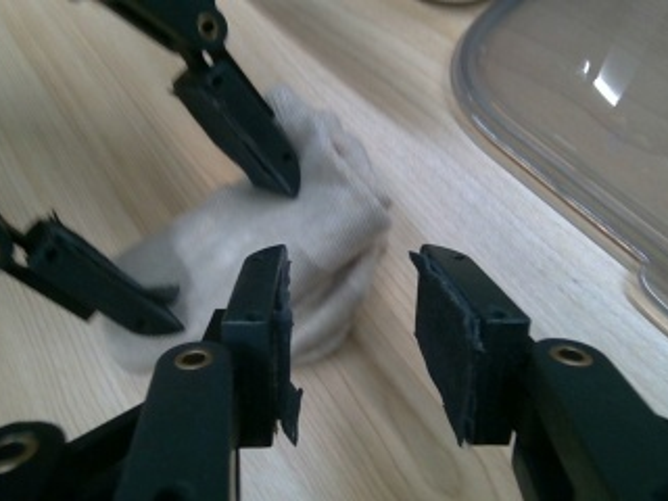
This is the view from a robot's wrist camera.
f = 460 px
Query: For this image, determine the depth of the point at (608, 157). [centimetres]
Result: 14.9 cm.
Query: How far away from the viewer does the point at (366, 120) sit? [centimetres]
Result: 16.7 cm.
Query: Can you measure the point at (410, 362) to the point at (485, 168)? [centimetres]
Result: 6.9 cm.
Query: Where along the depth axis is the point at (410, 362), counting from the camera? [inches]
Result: 5.4 in.
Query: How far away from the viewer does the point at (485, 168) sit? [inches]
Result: 6.1 in.
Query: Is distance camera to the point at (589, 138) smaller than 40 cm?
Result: Yes.
